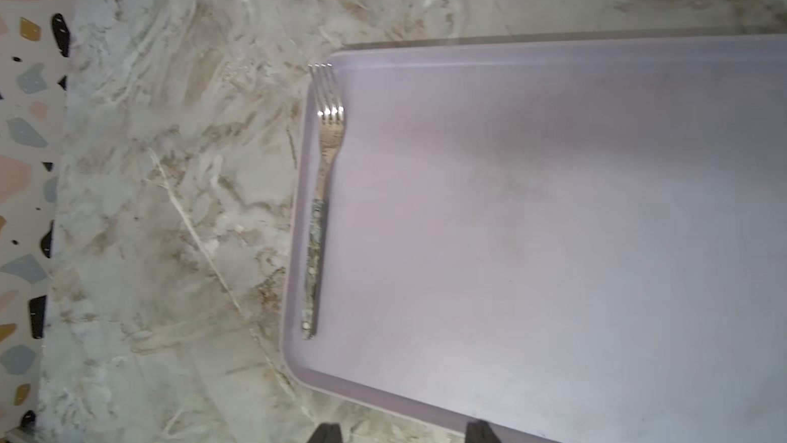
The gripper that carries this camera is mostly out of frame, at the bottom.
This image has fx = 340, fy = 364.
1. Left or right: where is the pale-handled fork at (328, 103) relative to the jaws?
Left.
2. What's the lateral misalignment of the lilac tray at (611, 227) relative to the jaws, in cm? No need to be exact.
14 cm to the right.
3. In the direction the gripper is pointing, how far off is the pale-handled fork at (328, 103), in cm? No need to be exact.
About 26 cm.
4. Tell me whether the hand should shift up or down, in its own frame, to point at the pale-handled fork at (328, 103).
Up.
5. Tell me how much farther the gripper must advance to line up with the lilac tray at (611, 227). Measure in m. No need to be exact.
About 0.15 m.
